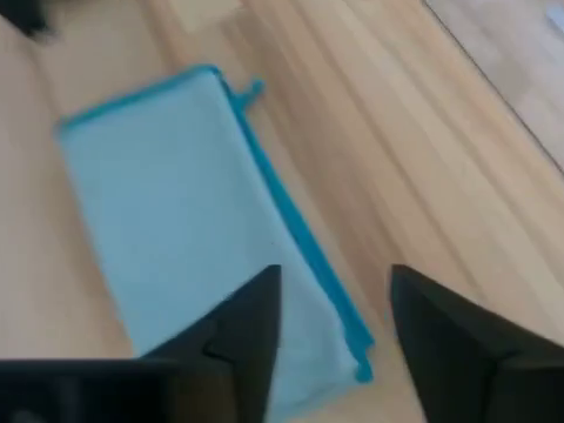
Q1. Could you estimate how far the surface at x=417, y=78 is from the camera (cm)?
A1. It's about 22.4 centimetres away.

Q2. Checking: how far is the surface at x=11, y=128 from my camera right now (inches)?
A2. The camera is 9.8 inches from the surface at x=11, y=128.

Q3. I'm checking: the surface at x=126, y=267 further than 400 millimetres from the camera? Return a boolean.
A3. False

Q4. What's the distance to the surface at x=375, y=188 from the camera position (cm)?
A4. The depth is 20.6 centimetres.

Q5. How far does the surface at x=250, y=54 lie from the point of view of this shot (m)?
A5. About 0.245 metres from the camera.

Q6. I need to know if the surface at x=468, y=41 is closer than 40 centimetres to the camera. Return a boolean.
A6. True

